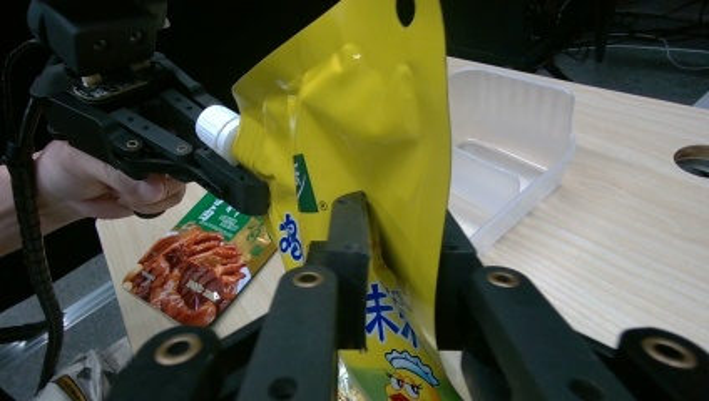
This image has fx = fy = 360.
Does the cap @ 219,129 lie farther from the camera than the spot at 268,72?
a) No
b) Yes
b) Yes
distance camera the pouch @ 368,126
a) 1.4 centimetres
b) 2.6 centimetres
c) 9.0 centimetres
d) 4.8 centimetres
c) 9.0 centimetres
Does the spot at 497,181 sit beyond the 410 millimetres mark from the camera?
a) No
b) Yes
a) No
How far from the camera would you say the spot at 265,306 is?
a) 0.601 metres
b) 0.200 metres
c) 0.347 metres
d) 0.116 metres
c) 0.347 metres
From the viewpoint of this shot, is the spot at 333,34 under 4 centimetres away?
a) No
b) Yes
a) No
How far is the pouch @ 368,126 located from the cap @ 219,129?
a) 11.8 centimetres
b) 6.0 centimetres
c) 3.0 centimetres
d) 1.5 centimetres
a) 11.8 centimetres
